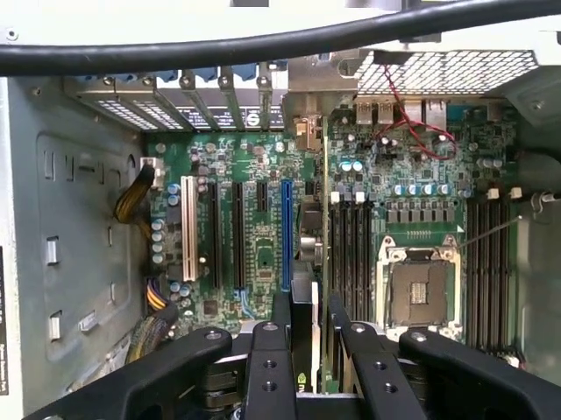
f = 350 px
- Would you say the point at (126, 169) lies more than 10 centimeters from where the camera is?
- yes
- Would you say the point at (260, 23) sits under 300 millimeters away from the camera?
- yes
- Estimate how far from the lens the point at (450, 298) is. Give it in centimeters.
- about 30.4 centimeters
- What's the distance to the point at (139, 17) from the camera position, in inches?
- about 5.4 inches
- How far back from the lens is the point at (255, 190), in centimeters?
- about 29.3 centimeters
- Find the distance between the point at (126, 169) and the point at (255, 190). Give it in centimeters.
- about 10.3 centimeters
